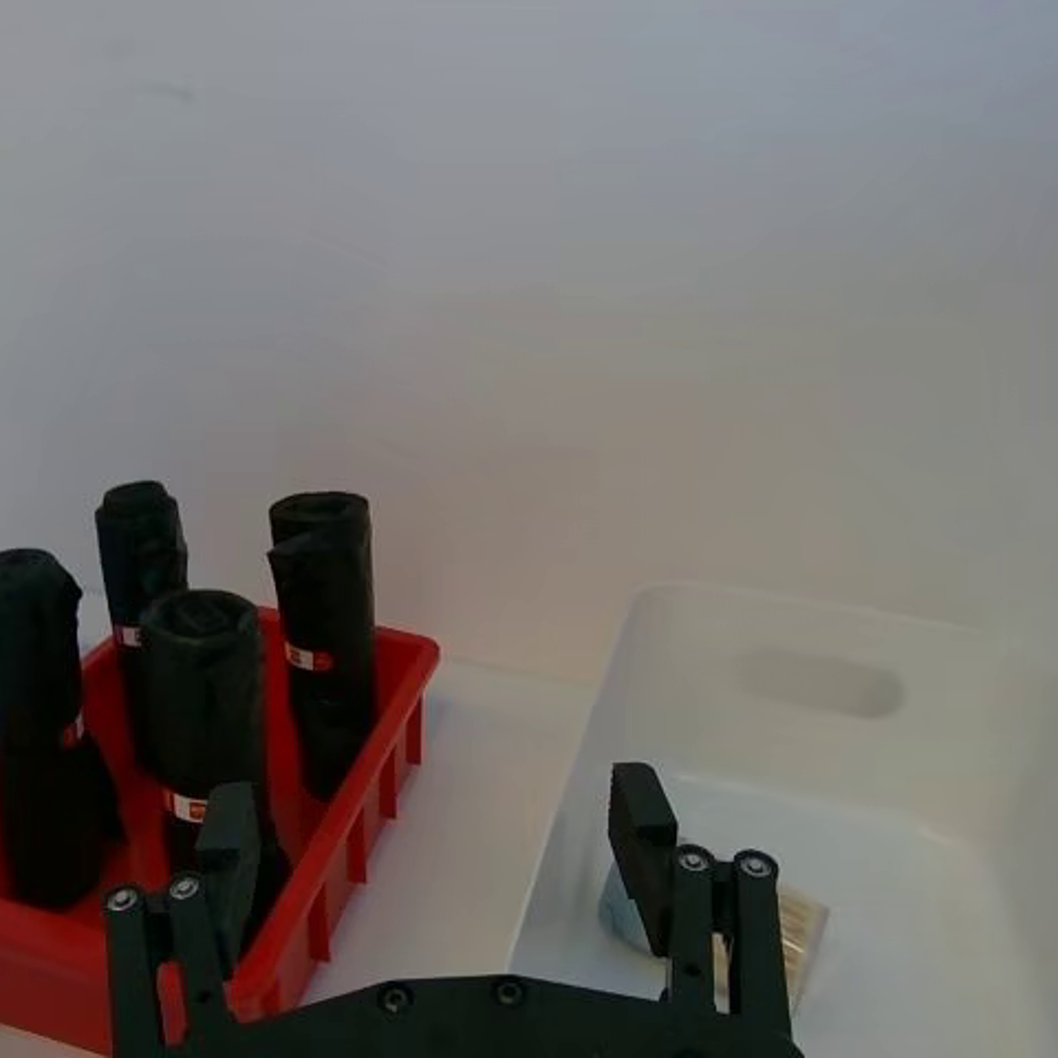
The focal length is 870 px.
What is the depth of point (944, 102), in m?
0.392
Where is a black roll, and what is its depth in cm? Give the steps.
Pixel: (320, 556)
Endpoints: (287, 647), (373, 643)
Size in pixels = sqrt((373 - 287)**2 + (647 - 643)**2) = 86 px
True size ~ 4.2 cm
Distance = focal length * true size / size in pixels = 870 * 4.2 / 86 = 42.5 cm
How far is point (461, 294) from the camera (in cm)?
49.7
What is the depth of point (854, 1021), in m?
0.341
